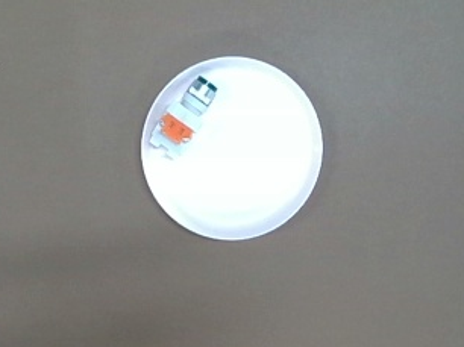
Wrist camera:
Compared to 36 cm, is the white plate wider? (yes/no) no
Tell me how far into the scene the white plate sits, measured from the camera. 61.1 cm
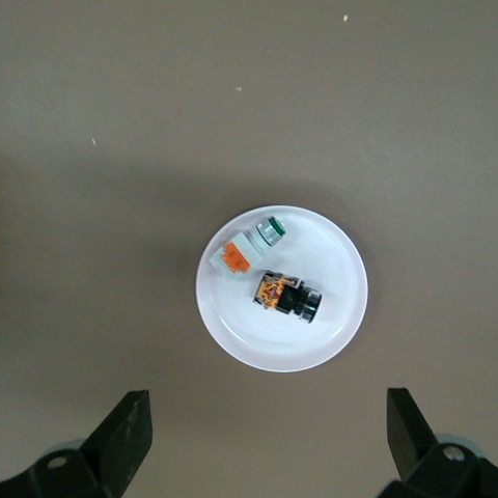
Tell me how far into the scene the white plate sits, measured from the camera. 45.6 cm
